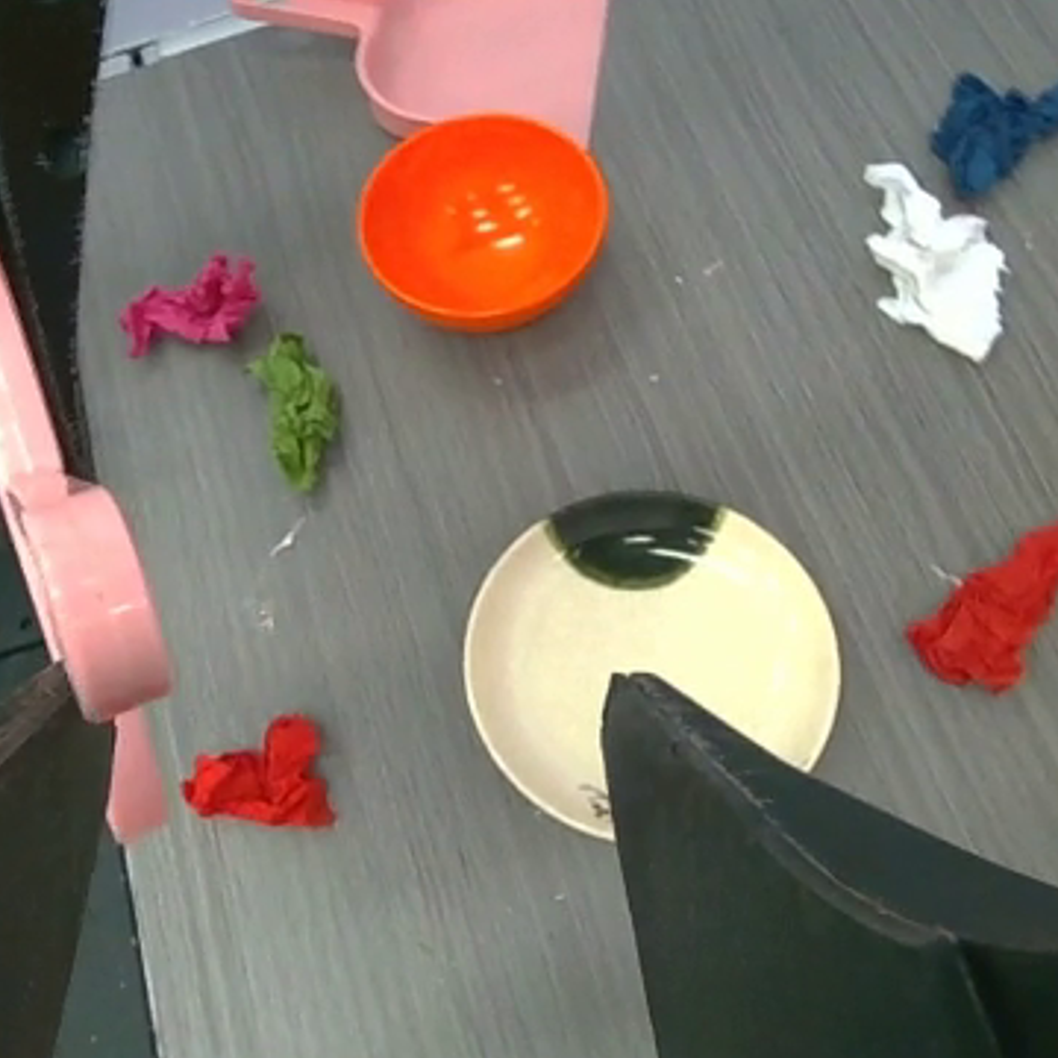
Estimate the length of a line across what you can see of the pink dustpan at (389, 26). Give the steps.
Physical size ≈ 18.8 cm
Edges: (264, 21), (604, 37)
Size in the image = √((604 - 264)² + (37 - 21)²) = 340 px
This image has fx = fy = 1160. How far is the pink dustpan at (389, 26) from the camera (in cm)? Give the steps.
Depth = focal length × physical size / size in the image = 1160 × 18.8 / 340 = 64.1 cm
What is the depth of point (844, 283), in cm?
54.2
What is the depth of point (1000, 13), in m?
0.586
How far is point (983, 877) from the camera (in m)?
0.078
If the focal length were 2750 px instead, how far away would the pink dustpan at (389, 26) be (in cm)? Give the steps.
Depth = focal length × physical size / size in the image = 2750 × 18.8 / 340 = 152.1 cm
